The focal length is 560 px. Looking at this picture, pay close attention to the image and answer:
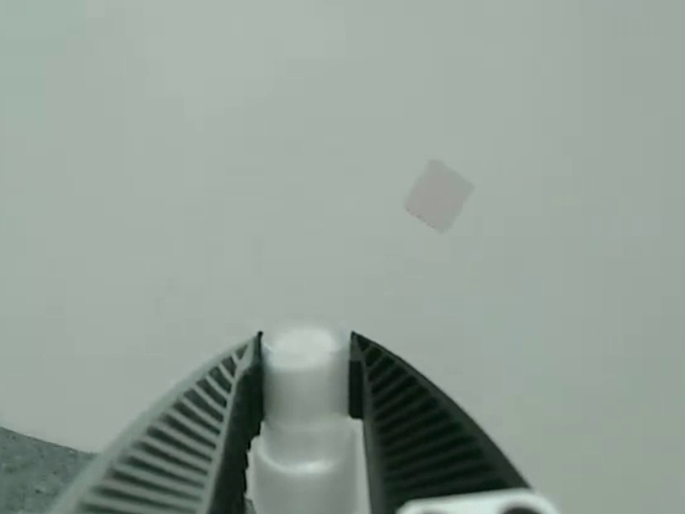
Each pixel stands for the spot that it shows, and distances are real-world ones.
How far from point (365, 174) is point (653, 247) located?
0.312 metres

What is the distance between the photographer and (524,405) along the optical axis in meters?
0.595

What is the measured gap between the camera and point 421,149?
0.514 meters

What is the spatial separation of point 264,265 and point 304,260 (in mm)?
36

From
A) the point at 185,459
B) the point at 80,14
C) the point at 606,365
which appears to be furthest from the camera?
the point at 606,365

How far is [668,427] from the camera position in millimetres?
635

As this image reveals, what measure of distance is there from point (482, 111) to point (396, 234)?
13.6 centimetres

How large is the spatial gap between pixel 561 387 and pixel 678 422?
160 millimetres

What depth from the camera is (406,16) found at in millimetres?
485

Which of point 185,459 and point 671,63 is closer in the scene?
point 185,459

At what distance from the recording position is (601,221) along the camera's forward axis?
0.560m

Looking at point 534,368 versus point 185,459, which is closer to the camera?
point 185,459

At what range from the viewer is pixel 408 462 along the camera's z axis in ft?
0.300

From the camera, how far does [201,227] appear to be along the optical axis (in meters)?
0.491

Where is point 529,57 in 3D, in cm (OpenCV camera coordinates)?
(16.9, -18.0, 51.1)

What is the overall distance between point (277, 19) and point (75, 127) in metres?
0.187

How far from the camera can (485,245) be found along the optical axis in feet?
1.792

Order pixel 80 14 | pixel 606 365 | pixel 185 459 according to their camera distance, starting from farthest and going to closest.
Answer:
pixel 606 365 → pixel 80 14 → pixel 185 459

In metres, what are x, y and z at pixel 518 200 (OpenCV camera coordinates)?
(0.169, -0.054, 0.541)

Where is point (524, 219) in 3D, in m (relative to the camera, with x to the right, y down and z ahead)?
(0.177, -0.037, 0.546)

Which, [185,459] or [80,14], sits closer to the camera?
[185,459]

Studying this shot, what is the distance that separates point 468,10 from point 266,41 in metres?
0.178

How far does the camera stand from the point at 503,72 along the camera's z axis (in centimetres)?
51.0
